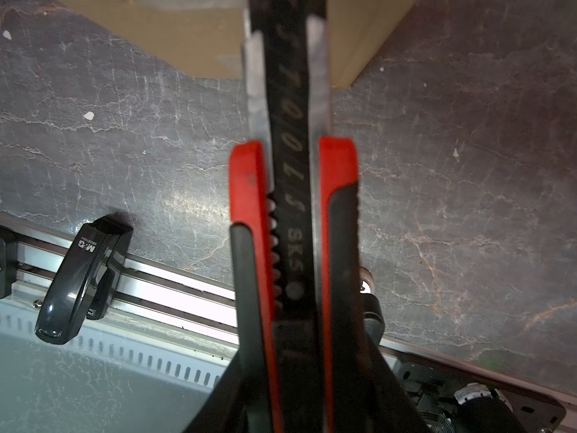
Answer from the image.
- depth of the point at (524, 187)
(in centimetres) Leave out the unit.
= 20.9
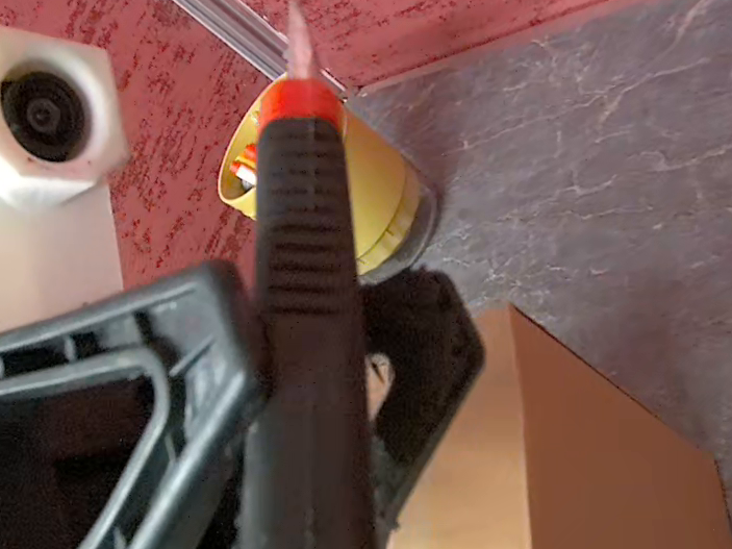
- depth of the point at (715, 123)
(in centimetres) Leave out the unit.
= 44.7
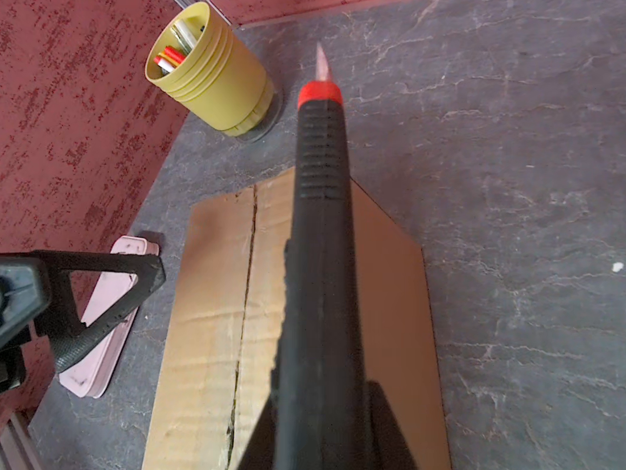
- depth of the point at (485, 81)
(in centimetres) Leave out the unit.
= 38.9
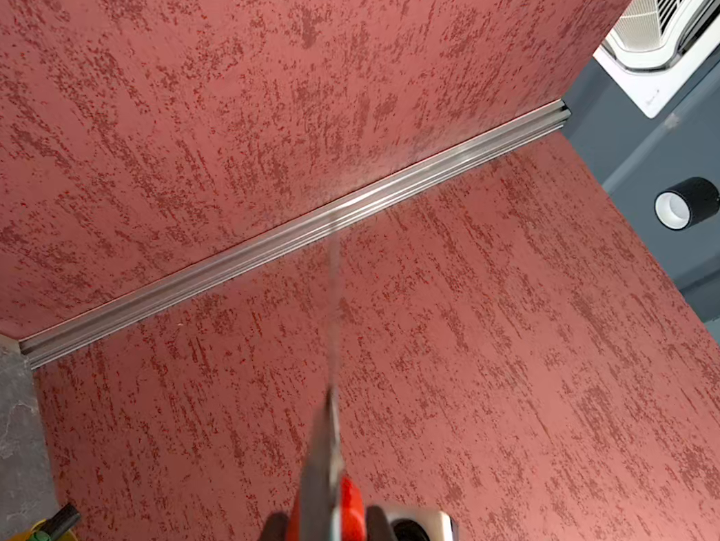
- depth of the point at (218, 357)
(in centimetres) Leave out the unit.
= 68.8
